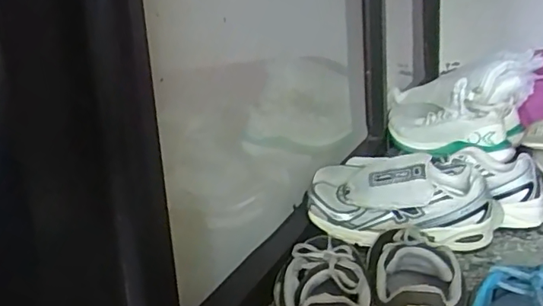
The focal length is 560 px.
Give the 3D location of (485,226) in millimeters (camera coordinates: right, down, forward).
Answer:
(276, 95, 723)

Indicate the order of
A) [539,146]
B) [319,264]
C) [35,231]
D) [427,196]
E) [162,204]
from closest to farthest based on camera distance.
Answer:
[35,231] < [162,204] < [319,264] < [427,196] < [539,146]

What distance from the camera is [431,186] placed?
2.343ft

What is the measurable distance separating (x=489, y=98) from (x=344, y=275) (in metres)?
0.833

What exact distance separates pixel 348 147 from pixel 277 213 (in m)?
0.484

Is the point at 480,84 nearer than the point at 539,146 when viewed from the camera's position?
No

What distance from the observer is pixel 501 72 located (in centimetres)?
125.6

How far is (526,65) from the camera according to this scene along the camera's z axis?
1268mm

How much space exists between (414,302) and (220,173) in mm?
428

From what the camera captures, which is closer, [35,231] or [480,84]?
[35,231]

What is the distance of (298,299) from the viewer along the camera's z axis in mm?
531

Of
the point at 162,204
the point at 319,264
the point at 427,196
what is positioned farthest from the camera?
the point at 427,196

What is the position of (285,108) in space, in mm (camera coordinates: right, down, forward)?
(32, -102, 1288)

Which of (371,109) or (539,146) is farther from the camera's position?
(371,109)

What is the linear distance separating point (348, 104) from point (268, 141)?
0.197m

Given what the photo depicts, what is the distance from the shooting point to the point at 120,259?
38.6cm

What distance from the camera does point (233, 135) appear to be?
50.57 inches

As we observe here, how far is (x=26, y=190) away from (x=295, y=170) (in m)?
0.663

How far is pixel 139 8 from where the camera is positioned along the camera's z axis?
1.279 feet

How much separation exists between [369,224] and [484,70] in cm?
69.9

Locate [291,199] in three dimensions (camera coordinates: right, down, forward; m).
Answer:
(0.029, 0.067, 0.812)

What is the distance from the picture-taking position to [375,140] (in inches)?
47.78

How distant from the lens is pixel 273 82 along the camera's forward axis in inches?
56.12
